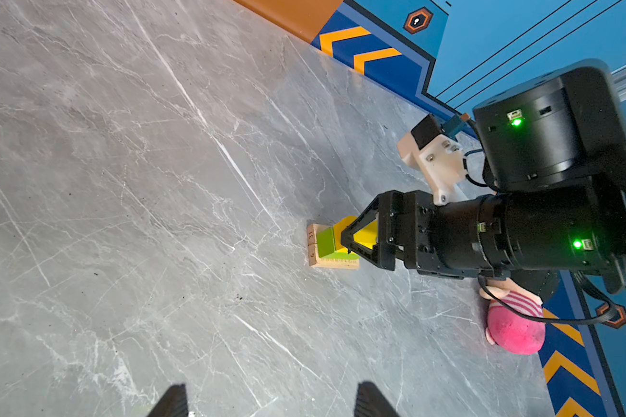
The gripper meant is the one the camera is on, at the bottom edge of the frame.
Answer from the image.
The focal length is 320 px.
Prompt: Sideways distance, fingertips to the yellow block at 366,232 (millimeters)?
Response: 103 millimeters to the right

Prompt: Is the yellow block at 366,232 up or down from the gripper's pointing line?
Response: down

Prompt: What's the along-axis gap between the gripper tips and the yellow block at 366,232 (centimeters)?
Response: 23.8 centimeters

